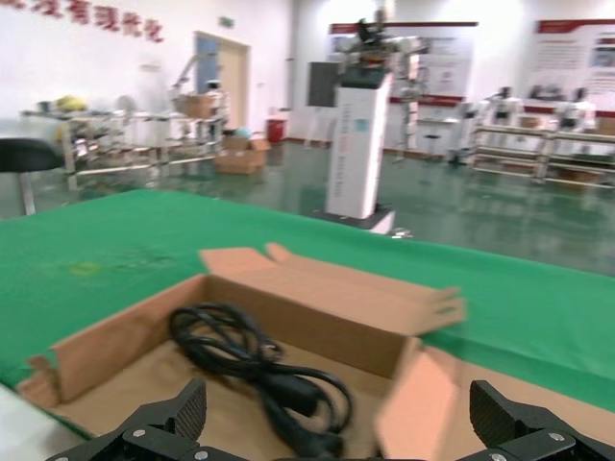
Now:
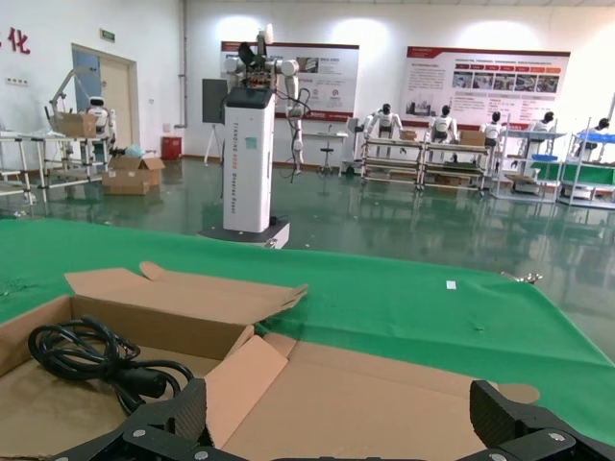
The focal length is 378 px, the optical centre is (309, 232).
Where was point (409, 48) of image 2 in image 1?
[541, 22]
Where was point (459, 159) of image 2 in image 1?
[591, 151]
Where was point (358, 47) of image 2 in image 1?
[477, 24]
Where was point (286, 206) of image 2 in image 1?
[385, 194]
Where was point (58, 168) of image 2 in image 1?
[178, 146]
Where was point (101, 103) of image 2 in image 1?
[217, 86]
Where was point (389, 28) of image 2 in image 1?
[516, 1]
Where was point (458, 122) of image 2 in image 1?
[594, 108]
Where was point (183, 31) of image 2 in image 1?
[294, 14]
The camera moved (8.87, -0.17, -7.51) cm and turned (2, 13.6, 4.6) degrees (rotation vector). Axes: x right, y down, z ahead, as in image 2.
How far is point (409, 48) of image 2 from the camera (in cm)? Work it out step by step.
Same point in image 1: (541, 22)
Lens distortion: small
Without the rotation = (541, 22) rotated by (-2, -13.6, -4.6) degrees = (414, 46)
Disparity in x = 414 - 409 = 5 px, too small to triangulate
Estimated depth ≈ 614.3 cm
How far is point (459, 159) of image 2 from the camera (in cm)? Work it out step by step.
Same point in image 1: (591, 151)
Lens distortion: small
Without the rotation = (591, 151) rotated by (-2, -13.6, -4.6) degrees = (464, 158)
Disparity in x = 464 - 459 = 5 px, too small to triangulate
Estimated depth ≈ 605.9 cm
